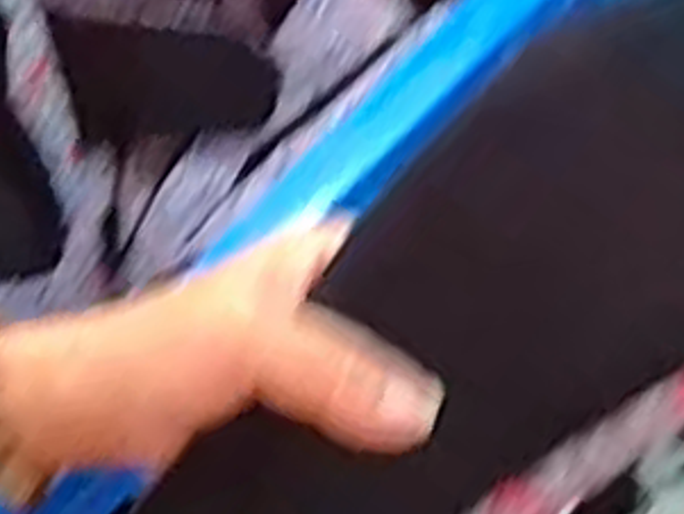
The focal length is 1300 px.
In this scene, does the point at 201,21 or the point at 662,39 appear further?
the point at 201,21

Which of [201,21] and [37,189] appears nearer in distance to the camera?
[37,189]

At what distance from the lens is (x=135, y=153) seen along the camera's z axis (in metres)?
0.807

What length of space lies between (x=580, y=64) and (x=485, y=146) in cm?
3.1

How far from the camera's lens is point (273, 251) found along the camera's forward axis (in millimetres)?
369

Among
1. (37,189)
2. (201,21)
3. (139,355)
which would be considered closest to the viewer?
(139,355)

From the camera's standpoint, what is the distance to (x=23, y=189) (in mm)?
720

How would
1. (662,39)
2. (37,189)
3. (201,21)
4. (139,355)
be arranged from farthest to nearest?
(201,21), (37,189), (139,355), (662,39)

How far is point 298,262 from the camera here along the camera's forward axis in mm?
365

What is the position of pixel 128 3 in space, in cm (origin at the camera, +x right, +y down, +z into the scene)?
(-12.9, -15.4, 78.2)

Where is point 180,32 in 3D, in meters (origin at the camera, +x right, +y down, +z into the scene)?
(-0.098, -0.136, 0.786)

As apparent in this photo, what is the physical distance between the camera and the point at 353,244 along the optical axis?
0.355m

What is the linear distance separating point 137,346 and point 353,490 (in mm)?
72

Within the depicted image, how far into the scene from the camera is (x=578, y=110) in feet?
1.091

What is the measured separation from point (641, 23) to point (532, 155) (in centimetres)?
4.0

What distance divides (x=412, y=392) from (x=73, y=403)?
3.90 inches

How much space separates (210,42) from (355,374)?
488 millimetres

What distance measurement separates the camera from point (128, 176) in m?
0.800

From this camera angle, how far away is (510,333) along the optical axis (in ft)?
1.108

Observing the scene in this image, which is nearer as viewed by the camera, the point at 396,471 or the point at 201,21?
the point at 396,471

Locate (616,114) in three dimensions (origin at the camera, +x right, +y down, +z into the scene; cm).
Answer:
(6.6, -3.4, 32.8)

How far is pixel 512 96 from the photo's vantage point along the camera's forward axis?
1.115 feet
